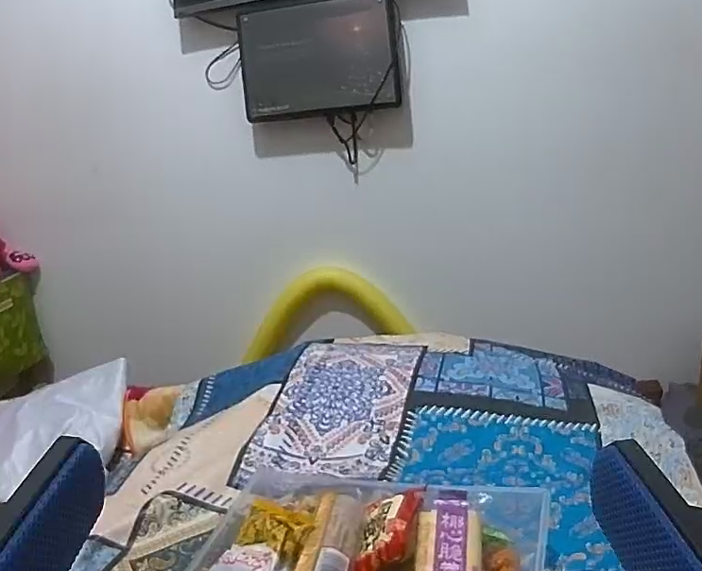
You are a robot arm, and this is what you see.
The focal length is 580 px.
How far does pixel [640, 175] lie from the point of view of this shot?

About 53.2 in from the camera.

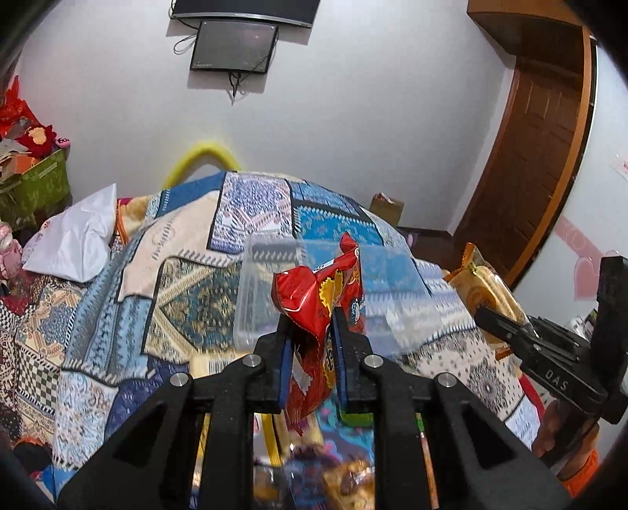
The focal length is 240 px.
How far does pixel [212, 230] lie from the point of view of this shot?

About 16.4 in from the camera.

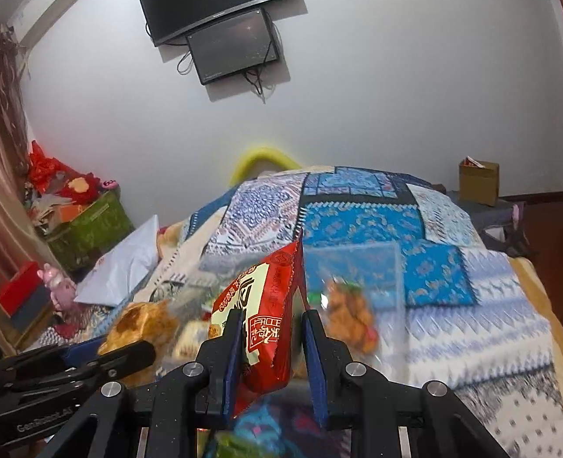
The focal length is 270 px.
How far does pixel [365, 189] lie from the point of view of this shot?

About 20.8 in from the camera.

